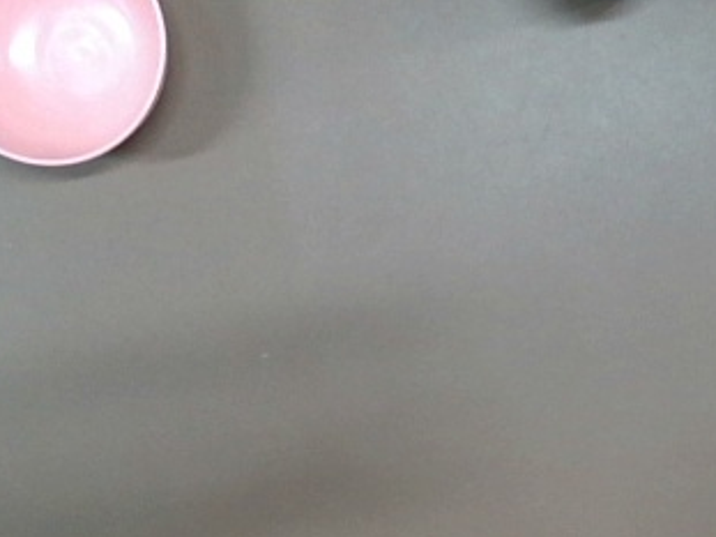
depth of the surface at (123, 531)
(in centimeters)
About 61 cm from the camera.
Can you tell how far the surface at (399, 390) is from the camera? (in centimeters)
Looks like 58 cm.
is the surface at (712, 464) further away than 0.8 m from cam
Nope.
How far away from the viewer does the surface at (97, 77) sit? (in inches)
Estimated at 23 in.
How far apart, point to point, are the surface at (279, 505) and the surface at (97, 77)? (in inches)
That's roughly 12 in.
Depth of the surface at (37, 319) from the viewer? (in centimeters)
Estimated at 60 cm.
